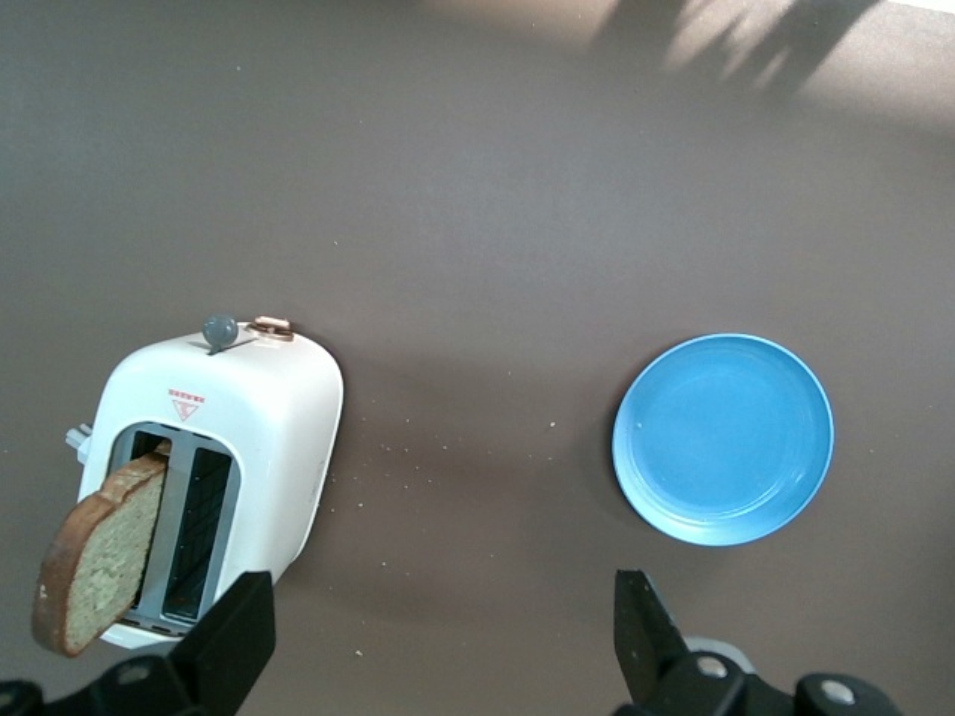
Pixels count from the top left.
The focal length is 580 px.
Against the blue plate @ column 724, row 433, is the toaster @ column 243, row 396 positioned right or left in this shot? Left
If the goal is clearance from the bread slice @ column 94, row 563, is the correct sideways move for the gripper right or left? Right
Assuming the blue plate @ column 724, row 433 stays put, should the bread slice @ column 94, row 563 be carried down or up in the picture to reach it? Up
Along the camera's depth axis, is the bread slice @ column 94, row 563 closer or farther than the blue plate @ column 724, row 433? Closer
